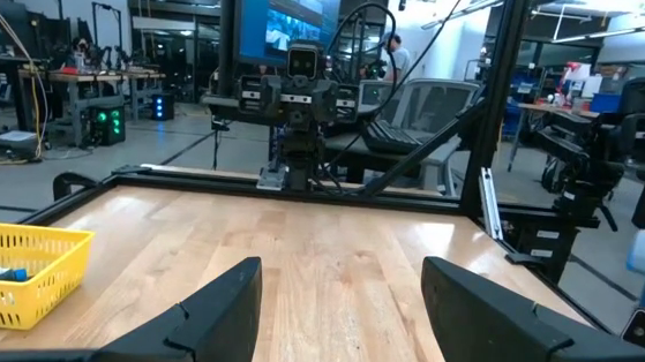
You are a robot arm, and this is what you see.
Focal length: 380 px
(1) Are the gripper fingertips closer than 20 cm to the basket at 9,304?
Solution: No.
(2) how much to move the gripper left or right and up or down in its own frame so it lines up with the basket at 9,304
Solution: Left 26.8 cm and down 13.6 cm.
